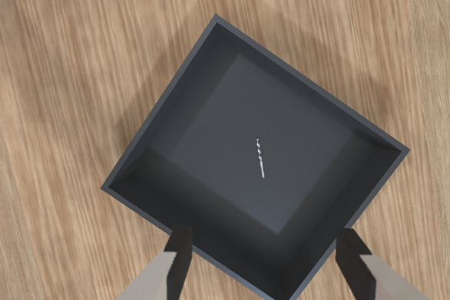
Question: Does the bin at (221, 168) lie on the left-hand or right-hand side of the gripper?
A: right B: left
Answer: B

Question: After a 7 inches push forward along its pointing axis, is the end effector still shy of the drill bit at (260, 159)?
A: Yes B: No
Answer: A

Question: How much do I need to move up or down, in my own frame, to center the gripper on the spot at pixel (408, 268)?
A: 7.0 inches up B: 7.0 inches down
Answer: B

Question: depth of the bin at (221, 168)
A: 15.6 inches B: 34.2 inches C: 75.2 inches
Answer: A

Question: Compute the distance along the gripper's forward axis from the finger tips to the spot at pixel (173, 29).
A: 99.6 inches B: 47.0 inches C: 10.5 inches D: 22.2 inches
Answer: C

